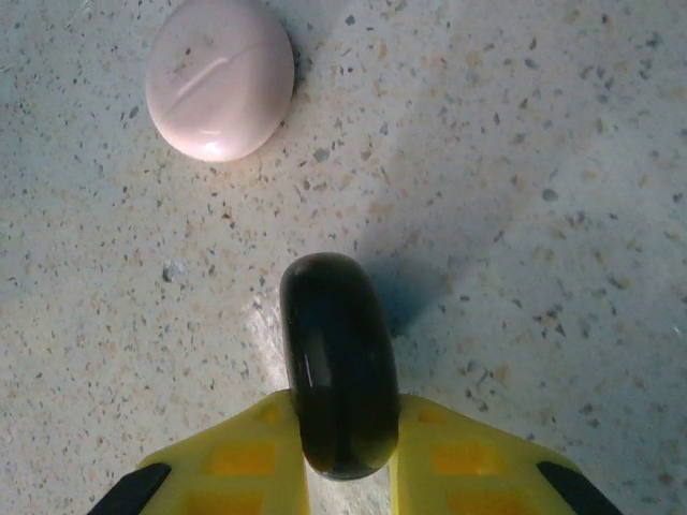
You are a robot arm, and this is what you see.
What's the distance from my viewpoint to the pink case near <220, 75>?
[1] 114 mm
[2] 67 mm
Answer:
[1]
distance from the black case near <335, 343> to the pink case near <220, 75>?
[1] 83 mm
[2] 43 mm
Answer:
[1]
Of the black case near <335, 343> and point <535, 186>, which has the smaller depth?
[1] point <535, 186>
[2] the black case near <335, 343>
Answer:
[2]
